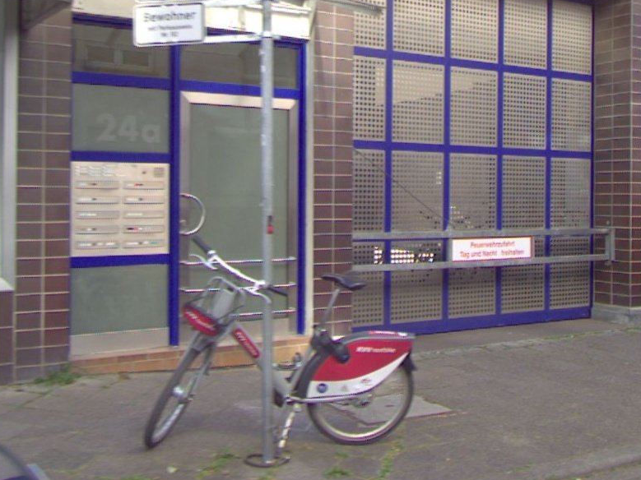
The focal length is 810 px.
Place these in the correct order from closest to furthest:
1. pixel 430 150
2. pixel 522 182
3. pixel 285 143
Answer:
pixel 285 143 → pixel 430 150 → pixel 522 182

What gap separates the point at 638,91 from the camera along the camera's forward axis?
30.4 feet

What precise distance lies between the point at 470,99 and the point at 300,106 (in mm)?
2462

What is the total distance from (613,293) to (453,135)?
277 centimetres

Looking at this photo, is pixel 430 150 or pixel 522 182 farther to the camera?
pixel 522 182

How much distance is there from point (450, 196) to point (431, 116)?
2.82 ft

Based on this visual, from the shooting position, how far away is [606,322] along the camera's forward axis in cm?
894

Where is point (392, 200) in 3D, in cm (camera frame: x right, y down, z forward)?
(71, -38, 806)

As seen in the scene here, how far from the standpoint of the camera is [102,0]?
5992 mm

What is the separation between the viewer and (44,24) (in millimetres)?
5693

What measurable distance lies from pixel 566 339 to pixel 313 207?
2999mm

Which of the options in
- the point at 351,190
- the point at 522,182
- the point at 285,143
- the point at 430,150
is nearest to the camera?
the point at 285,143

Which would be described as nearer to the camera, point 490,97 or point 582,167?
point 490,97

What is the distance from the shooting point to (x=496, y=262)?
29.8 feet

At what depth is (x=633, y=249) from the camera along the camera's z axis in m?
9.30

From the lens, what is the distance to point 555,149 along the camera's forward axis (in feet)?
30.8

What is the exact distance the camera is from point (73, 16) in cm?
595

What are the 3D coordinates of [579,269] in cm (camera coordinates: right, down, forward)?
(307, 32, 974)

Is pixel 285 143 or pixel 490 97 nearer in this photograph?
pixel 285 143

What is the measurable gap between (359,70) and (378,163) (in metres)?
0.91

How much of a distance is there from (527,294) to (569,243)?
90cm

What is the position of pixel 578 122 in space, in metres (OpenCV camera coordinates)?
(3.06, -1.35, 9.65)

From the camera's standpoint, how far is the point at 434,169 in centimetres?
844
